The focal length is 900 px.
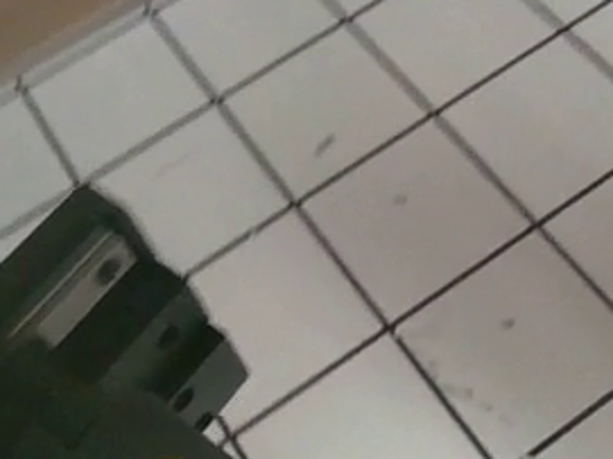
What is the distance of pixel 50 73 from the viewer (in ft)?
2.070

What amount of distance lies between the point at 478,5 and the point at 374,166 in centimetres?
13.5

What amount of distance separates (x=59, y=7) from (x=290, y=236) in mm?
276

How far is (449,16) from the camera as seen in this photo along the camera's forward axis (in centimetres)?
57.5

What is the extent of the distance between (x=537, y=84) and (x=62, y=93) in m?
0.312

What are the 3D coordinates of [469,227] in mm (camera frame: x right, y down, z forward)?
(92, -1, 495)

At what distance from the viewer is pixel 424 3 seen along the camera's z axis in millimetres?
585

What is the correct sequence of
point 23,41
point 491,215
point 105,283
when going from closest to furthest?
point 105,283 → point 491,215 → point 23,41

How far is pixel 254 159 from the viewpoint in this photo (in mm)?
554

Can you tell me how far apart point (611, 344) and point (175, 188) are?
27.4cm

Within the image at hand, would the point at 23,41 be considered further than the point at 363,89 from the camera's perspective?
Yes

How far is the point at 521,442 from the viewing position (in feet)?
1.404

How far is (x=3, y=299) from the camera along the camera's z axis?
0.162 meters

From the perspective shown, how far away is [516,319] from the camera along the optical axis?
461 mm

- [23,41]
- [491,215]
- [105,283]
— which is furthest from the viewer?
[23,41]

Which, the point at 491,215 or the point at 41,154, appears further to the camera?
the point at 41,154

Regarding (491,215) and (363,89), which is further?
(363,89)

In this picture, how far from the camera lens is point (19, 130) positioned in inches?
24.10

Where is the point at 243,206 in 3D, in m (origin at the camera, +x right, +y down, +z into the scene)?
(-0.036, -0.013, 0.538)

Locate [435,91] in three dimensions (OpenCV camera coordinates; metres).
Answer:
(0.080, -0.085, 0.547)

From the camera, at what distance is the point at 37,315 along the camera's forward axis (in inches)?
6.41

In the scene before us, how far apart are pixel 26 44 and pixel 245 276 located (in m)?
0.263

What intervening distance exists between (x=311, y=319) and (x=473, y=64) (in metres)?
0.192
